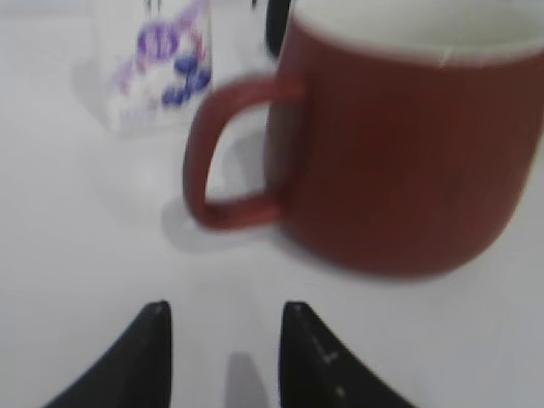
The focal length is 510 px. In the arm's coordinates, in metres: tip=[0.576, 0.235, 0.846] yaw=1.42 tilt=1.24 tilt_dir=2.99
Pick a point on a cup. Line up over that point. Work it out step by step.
Cup: at (405, 94)
Where the gripper would land: (220, 405)
Gap right in the image ≈ 0.047 m
Gap up in the image ≈ 0.049 m
Image right, in the arm's axes = (cos(yaw), sin(yaw)) = (cos(1.42), sin(1.42)) = (0.150, 0.989)
Image up, in the arm's axes = (-sin(yaw), cos(yaw)) = (-0.989, 0.150)
Move = gap right · image right + gap up · image up = 0.047 · (0.150, 0.989) + 0.049 · (-0.989, 0.150) = (-0.041, 0.054) m
Goal = tip + move = (0.576, 0.235) + (-0.041, 0.054) = (0.535, 0.289) m
Distance to move = √((-0.041)² + 0.054²) = 0.068 m
Lined up before the move (within 0.02 m)? 0.068 ≥ 0.02, so no
